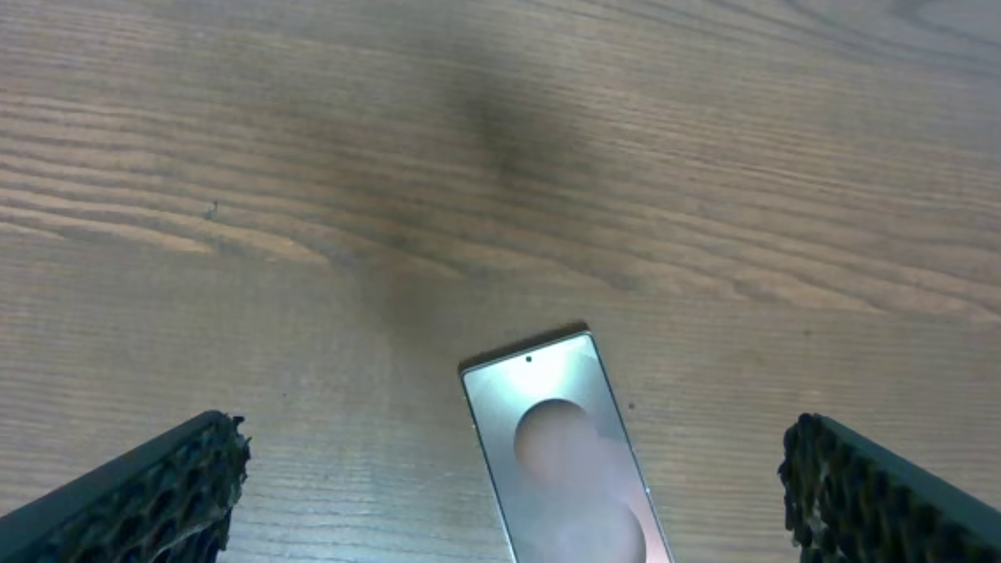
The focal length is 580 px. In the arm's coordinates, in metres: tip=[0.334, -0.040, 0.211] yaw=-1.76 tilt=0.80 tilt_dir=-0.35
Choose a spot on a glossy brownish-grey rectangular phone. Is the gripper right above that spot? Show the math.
Glossy brownish-grey rectangular phone: at (572, 491)
Going straight down, the gripper lands at: (445, 444)
Offset right in the picture ~ 0.065 m
Offset up in the picture ~ -0.022 m
Picture right, in the arm's axes = (cos(yaw), sin(yaw)) = (cos(-1.76), sin(-1.76)) = (-0.188, -0.982)
Picture up, in the arm's axes = (-sin(yaw), cos(yaw)) = (0.982, -0.188)
Move = offset right * picture right + offset up * picture up = 0.065 * (-0.188, -0.982) + (-0.022) * (0.982, -0.188) = (-0.034, -0.060) m
Goal = tip + move = (0.334, -0.040) + (-0.034, -0.060) = (0.300, -0.100) m
Length of the move = sqrt((-0.034)**2 + (-0.060)**2) = 0.069 m
Lined up (within 0.02 m)? 0.069 >= 0.02, so no
